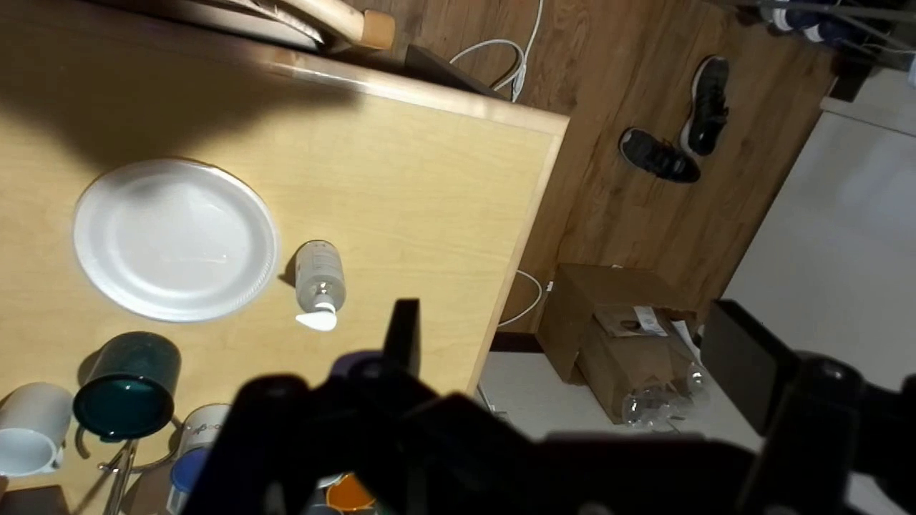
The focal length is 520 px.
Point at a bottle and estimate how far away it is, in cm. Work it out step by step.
Location: (320, 282)
Endpoints: (295, 287), (345, 284)
Apparent span = √((345 - 295)² + (287 - 284)²) = 50 px
Actual span ≈ 5.8 cm
Depth = focal length · actual span / apparent span = 520 · 5.8 / 50 = 60.3 cm
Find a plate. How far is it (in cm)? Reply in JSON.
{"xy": [177, 239], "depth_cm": 63.3}
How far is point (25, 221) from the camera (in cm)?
57.9
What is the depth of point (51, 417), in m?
0.644
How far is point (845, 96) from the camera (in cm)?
182.9
